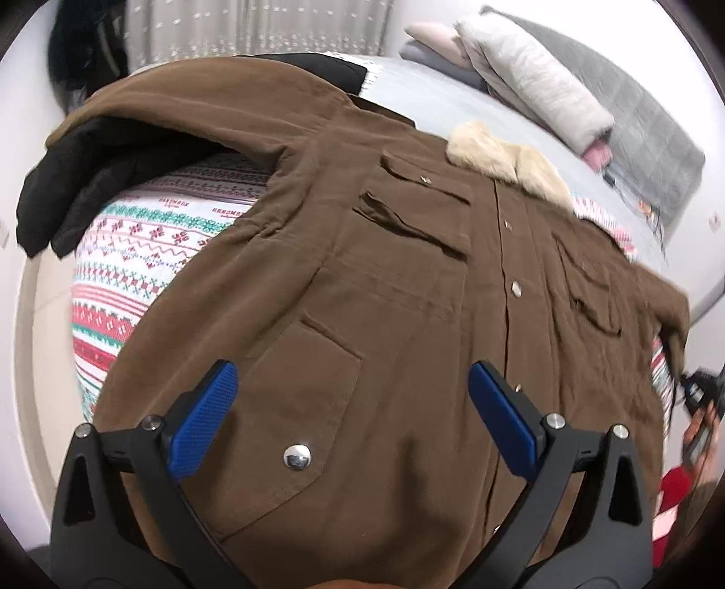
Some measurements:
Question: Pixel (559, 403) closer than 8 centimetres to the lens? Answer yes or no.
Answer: No

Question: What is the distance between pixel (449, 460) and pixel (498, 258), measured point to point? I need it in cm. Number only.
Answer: 21.0

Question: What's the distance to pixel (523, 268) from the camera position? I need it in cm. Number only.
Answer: 26.6

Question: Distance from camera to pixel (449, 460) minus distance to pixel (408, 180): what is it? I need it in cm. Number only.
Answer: -16.6

